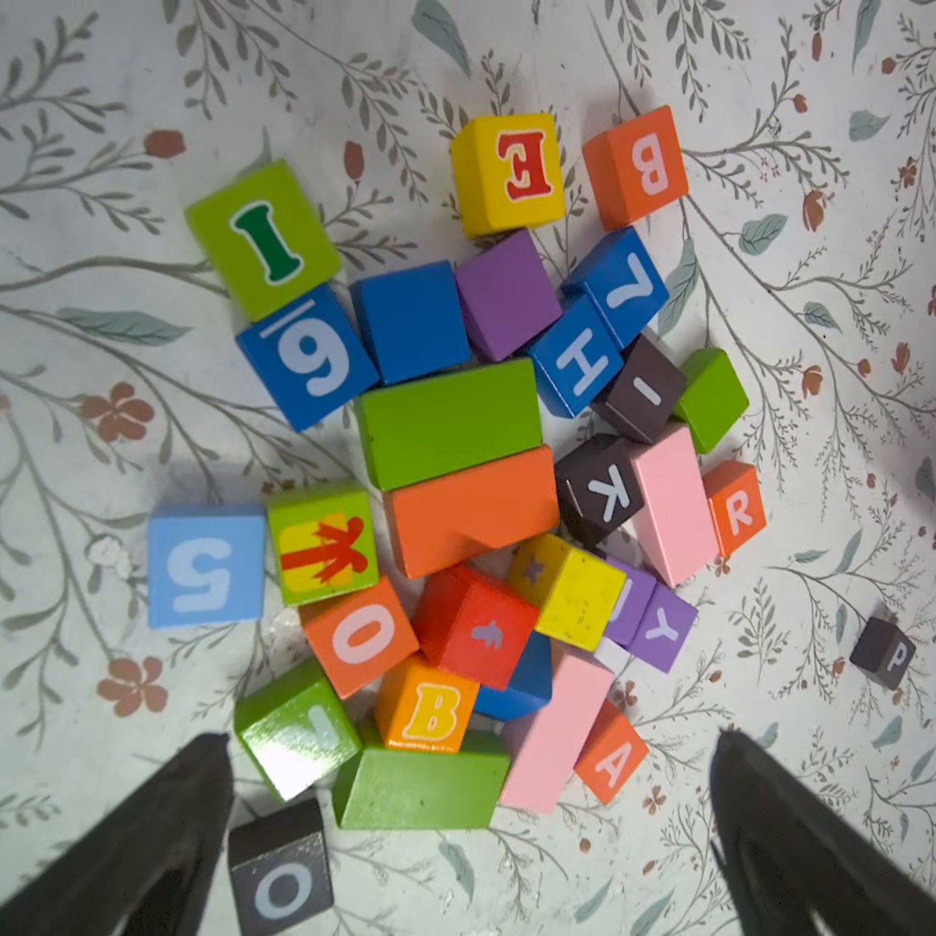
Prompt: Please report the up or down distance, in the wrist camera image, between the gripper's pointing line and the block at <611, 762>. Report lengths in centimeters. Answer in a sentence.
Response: Shift 11.8 centimeters down to line up.

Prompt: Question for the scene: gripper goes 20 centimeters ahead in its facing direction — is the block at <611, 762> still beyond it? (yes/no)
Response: no

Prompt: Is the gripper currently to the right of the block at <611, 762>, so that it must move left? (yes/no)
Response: no

